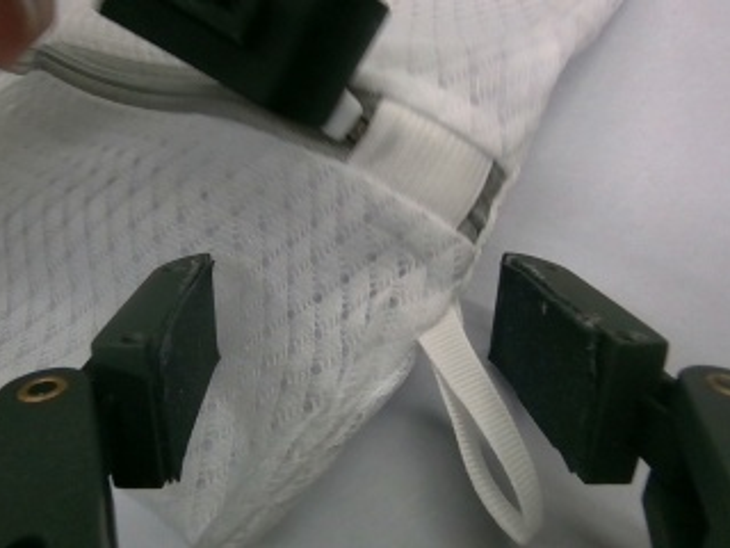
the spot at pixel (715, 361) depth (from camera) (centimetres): 10
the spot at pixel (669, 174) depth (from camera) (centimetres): 13
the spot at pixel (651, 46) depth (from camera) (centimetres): 15
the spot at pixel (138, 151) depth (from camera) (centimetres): 13
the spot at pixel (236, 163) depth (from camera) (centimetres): 13
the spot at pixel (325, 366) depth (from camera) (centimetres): 9
